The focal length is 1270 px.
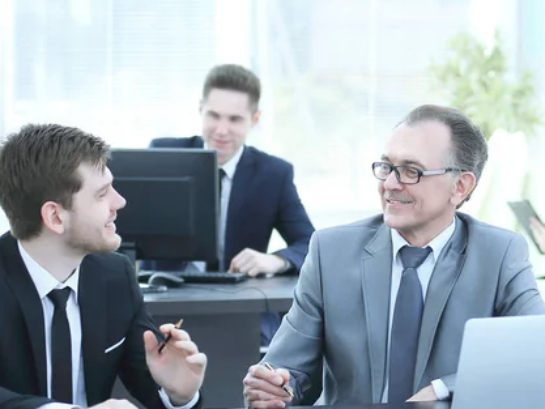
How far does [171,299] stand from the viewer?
419 cm

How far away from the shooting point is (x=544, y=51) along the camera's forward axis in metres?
6.77

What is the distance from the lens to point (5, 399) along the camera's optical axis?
2.47 meters

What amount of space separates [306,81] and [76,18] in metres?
1.20

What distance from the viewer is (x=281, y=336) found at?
10.1 feet

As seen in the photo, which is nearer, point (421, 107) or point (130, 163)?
point (421, 107)

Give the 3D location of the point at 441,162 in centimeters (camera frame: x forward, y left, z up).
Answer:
(308, -41, 10)

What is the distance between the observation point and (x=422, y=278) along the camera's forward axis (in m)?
3.06

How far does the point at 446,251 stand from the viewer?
3073 mm

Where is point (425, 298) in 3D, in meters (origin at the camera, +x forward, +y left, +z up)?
(3.02, -0.37, -0.23)

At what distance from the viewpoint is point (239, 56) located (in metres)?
6.45

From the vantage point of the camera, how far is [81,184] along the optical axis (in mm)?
2792

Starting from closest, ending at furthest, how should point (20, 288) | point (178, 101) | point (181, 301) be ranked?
point (20, 288), point (181, 301), point (178, 101)

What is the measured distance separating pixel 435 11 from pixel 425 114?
3692 millimetres

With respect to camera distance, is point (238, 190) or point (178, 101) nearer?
point (238, 190)

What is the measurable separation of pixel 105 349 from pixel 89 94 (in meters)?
3.73

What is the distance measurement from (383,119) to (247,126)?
5.46 ft

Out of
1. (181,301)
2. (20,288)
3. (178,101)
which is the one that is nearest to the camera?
(20,288)

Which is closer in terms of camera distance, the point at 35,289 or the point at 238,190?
the point at 35,289

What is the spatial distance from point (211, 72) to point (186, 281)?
0.99 m

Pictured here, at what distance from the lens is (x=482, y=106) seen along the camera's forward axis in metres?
6.33

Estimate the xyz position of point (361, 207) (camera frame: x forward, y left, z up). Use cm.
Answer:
(665, -47, -1)

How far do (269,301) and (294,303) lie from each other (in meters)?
1.10
